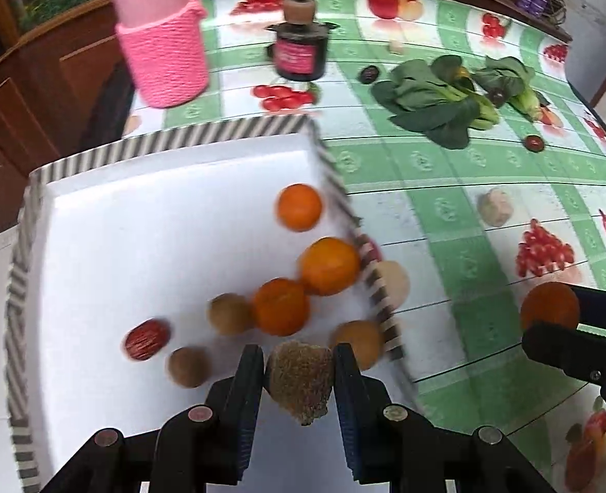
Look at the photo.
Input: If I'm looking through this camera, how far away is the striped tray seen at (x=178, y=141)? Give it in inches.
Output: About 8.3 in.
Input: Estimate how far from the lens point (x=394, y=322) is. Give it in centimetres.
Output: 15.6 cm from the camera.
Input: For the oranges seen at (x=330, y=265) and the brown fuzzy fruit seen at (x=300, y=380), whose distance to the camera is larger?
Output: The oranges is farther.
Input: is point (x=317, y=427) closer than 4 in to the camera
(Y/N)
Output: N
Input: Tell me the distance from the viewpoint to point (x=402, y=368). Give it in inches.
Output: That's 5.9 in.
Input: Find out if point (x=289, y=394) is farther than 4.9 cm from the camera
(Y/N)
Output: Y
